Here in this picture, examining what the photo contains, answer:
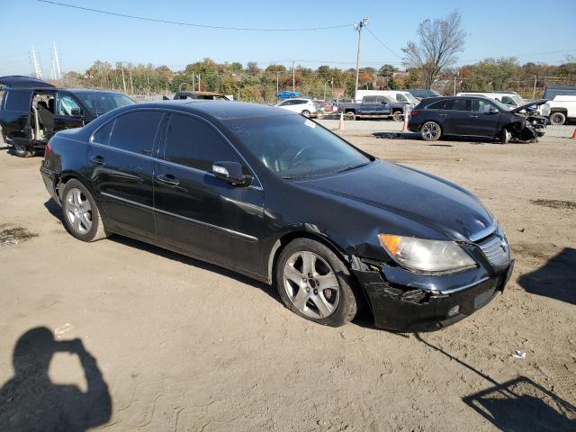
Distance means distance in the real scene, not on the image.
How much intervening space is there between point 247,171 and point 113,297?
1.61m

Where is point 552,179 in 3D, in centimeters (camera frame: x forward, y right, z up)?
(888, 530, 73)

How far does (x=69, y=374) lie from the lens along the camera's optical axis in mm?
2785

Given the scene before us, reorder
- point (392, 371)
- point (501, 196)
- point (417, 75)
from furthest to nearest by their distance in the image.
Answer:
point (417, 75) → point (501, 196) → point (392, 371)

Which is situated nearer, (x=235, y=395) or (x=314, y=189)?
(x=235, y=395)

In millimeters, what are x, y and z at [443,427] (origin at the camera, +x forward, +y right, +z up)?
(2389, 838, -1144)

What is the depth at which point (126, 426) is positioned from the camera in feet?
7.86

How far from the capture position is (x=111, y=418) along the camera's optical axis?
8.01 ft

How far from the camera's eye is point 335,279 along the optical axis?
3238 millimetres

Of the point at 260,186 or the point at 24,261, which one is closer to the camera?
the point at 260,186

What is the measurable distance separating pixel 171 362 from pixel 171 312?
27.3 inches

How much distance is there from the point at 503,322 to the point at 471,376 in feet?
2.76

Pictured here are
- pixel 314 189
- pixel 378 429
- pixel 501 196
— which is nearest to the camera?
pixel 378 429

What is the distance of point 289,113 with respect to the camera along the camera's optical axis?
478 cm

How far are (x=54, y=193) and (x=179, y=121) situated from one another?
230 cm

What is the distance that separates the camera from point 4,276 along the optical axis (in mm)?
4227

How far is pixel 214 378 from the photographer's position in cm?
279

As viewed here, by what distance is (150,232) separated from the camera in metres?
4.41

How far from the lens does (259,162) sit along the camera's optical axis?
12.1ft

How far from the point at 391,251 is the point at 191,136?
2171 millimetres

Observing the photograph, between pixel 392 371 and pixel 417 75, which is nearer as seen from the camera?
pixel 392 371

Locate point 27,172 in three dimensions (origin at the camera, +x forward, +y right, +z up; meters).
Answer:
(9.62, -5.67, 0.95)

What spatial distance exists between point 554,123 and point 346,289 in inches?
995
